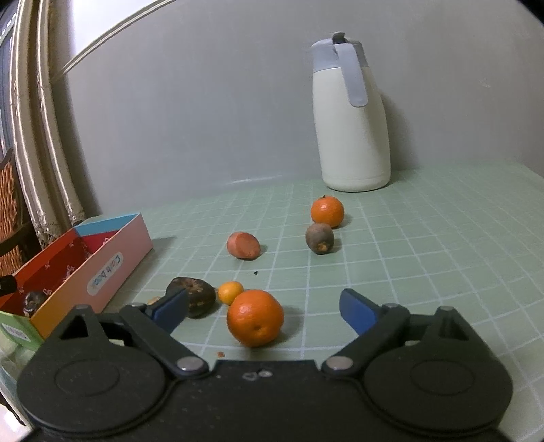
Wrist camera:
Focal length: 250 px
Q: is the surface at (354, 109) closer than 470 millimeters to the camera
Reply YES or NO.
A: YES
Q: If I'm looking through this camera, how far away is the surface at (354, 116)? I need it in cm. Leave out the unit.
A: 34.1
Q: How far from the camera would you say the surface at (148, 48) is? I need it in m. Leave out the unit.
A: 0.467
